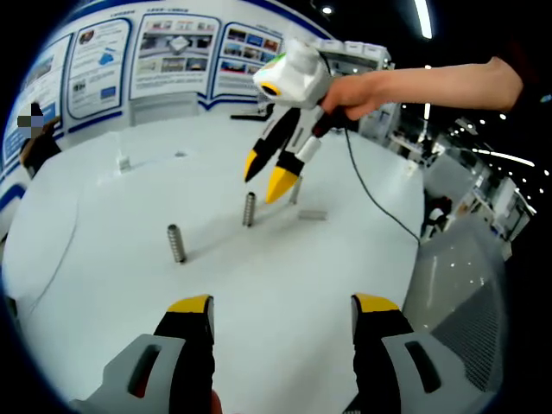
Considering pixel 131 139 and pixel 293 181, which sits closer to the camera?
pixel 293 181

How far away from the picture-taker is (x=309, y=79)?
0.164 m

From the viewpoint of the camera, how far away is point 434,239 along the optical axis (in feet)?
0.975

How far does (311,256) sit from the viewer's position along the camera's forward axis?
0.258 m

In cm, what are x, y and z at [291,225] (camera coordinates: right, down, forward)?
(2.6, 3.0, 30.6)

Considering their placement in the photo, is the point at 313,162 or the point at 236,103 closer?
the point at 313,162

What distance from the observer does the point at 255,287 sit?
0.664 ft

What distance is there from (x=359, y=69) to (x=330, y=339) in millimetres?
4130

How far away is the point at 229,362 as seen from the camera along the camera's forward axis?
0.124 metres

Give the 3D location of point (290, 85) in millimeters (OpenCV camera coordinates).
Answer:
(15, -130, 166)

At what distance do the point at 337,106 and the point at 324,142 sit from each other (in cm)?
70.2

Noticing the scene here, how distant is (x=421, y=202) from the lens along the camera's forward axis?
551 mm

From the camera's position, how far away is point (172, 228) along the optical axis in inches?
6.81

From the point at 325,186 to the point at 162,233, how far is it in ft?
1.238

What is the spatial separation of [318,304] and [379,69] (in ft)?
8.029

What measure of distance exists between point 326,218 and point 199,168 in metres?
0.310

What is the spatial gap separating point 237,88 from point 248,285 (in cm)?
251.6

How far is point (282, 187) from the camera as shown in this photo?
22.8 cm

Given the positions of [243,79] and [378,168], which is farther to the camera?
[243,79]

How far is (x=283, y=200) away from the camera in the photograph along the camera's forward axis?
1.188 ft

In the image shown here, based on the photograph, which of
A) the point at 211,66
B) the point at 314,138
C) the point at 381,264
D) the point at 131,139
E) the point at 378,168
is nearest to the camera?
the point at 314,138

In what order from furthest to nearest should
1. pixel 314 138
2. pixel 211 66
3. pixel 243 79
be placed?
pixel 243 79 → pixel 211 66 → pixel 314 138

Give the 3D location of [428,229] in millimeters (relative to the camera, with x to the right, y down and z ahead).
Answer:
(886, 125, 792)
